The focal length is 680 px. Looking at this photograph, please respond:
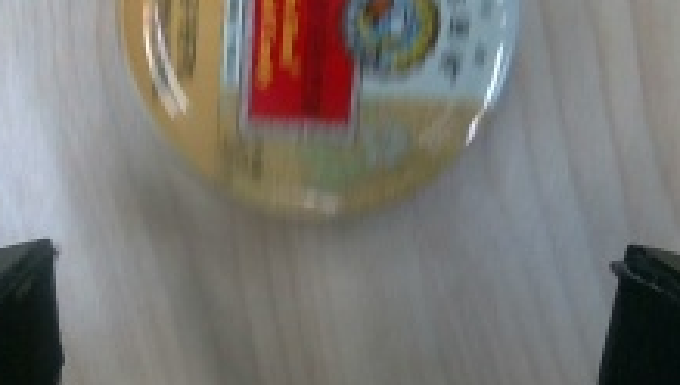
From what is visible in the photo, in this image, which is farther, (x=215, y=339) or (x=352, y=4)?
(x=215, y=339)

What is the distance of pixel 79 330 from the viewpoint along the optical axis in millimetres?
140

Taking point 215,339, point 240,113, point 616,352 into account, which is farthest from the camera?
point 215,339

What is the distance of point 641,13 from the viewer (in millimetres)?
157

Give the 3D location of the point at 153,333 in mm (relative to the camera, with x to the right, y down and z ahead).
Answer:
(-41, 31, 144)

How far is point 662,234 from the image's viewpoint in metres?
0.167

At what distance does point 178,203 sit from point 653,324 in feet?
0.302

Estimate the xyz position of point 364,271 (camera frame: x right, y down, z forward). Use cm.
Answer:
(0.5, 1.8, 15.2)

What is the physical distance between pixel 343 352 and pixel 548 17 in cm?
8.5

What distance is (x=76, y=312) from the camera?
0.139 metres

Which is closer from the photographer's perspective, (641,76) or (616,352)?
(616,352)

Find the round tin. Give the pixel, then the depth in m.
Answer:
(321, 29), 0.118 m

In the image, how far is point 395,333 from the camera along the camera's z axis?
15.6 centimetres

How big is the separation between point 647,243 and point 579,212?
20 mm

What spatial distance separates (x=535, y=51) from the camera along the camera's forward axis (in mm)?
153

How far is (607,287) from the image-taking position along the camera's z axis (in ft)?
0.544

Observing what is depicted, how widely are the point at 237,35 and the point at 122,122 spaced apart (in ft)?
0.119

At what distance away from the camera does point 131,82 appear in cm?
13.6
